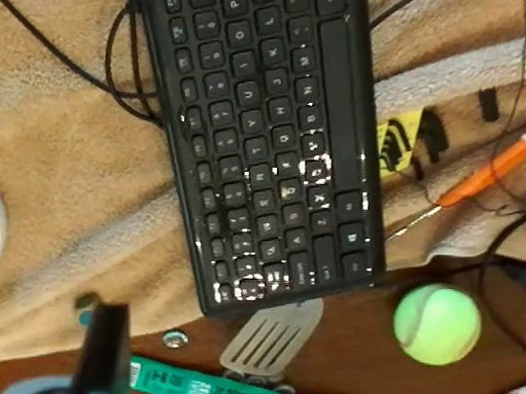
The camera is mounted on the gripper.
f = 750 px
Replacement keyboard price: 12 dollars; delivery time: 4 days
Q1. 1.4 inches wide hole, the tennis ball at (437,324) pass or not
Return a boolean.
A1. False

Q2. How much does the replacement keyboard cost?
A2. 12 dollars

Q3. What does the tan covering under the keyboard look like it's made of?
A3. Soft, fuzzy fabric

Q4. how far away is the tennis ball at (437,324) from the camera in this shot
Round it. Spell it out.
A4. Twenty-two inches

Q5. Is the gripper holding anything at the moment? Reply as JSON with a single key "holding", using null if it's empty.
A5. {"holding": null}

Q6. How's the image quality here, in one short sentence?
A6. The picture is rather soft and grainy, with bright glare on some of the keys.

